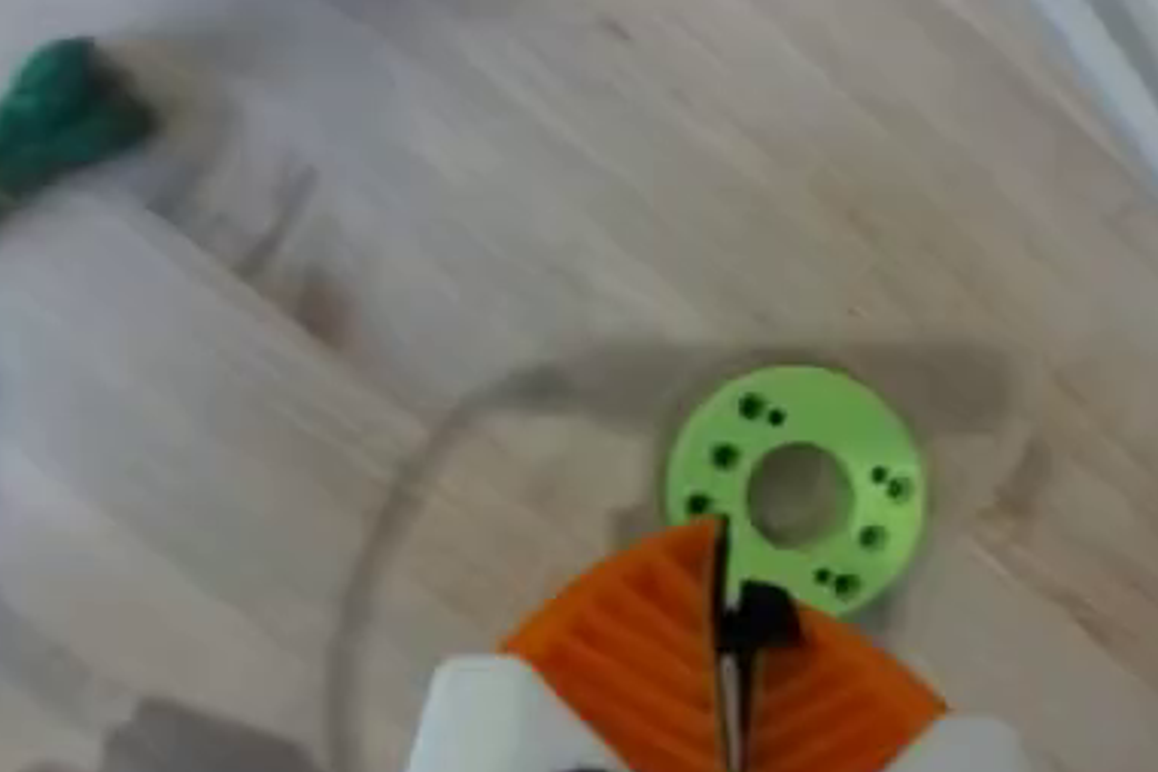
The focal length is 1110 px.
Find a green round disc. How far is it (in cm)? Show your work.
Pixel: (785, 405)
Endpoints: (669, 455), (923, 513)
Apparent size = sqrt((923 - 669)^2 + (513 - 455)^2) = 261 px
Real size ≈ 9.0 cm
Distance = focal length * real size / apparent size = 1110 * 9.0 / 261 = 38.3 cm
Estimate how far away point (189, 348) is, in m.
0.371
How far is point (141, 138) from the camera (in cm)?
36.0
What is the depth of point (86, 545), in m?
0.377
